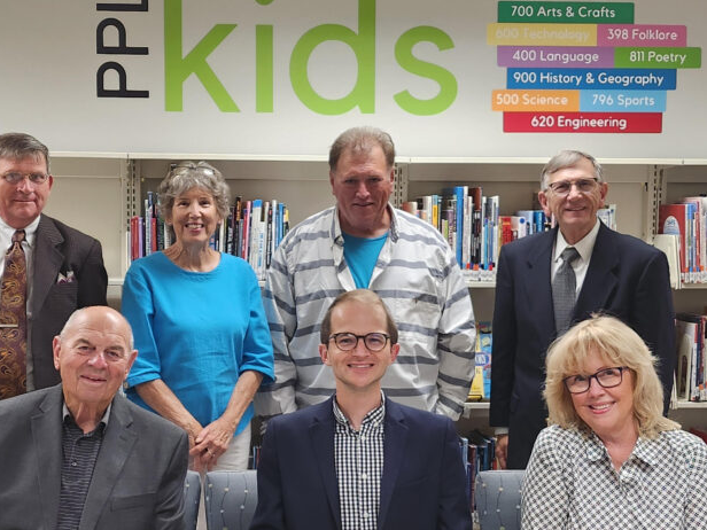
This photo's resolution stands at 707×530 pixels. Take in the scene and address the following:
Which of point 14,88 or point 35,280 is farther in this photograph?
point 14,88

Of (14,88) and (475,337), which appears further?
(14,88)

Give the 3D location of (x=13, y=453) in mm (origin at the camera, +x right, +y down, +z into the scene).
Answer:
(-861, 477, 2273)

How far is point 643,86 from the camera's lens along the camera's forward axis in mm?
4178

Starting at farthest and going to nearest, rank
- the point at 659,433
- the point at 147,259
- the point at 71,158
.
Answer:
the point at 71,158 → the point at 147,259 → the point at 659,433

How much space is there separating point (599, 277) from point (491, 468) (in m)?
1.16

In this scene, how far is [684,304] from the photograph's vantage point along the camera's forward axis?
420 centimetres

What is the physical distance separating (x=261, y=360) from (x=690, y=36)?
247cm

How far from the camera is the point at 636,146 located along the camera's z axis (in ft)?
13.7

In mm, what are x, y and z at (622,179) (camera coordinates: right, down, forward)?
(1157, -365, 4148)

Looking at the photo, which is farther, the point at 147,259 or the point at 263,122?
the point at 263,122

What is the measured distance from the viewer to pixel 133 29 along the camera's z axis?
382cm

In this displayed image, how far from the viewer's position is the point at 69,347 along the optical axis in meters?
2.34

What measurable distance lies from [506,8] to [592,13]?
38 centimetres

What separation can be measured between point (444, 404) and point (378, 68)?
1589mm

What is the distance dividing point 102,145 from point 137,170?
24 cm

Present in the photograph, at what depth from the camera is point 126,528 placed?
2242mm

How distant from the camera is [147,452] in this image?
91.2 inches

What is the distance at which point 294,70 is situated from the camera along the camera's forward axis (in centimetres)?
394

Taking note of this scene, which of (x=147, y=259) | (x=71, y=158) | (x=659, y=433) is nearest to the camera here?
(x=659, y=433)

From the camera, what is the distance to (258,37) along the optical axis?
3.91 metres

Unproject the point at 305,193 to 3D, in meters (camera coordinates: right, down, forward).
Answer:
(-0.20, -0.30, 3.95)

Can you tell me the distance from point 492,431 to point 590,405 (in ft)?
5.34
